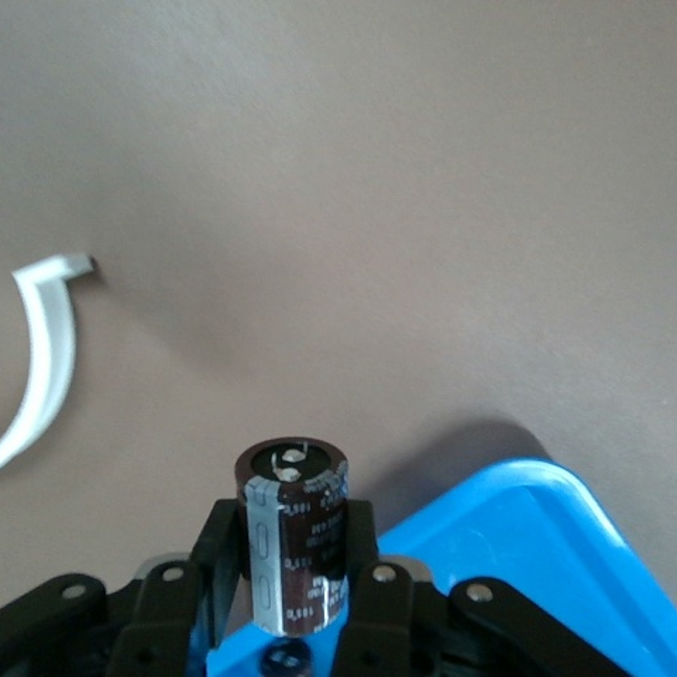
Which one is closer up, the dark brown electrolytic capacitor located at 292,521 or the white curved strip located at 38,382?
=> The dark brown electrolytic capacitor
